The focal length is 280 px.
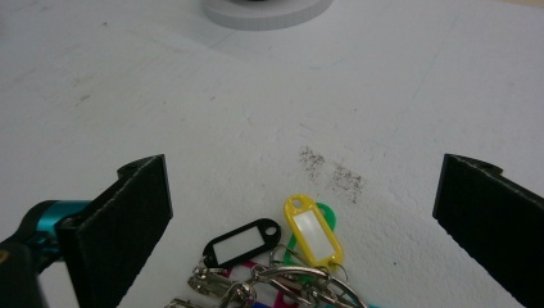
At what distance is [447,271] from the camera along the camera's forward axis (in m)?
0.148

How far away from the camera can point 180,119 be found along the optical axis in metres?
0.235

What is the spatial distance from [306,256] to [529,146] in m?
0.173

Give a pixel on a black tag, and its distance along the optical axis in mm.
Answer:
(240,244), 162 mm

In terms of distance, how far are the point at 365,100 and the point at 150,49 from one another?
23.4cm

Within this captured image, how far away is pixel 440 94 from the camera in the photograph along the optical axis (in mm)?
227

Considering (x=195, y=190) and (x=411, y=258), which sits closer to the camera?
(x=411, y=258)

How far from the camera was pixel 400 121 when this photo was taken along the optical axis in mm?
213

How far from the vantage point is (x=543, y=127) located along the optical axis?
7.80 inches

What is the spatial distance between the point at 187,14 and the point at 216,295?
0.327m

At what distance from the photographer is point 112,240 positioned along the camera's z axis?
0.060m

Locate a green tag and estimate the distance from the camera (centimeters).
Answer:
[326,211], 17.2 centimeters

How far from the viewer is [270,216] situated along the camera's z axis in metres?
0.176

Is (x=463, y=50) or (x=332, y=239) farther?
(x=463, y=50)

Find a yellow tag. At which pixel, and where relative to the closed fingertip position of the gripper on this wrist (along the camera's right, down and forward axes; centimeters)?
(312, 232), offset (1.4, 3.8, 4.4)

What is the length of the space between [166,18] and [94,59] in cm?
10.0

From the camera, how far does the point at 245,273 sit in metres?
0.153

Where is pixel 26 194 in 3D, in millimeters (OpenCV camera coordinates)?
(-180, 30, 203)

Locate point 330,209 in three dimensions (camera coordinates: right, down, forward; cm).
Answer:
(3.6, 3.5, 17.3)

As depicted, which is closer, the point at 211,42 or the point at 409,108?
the point at 409,108
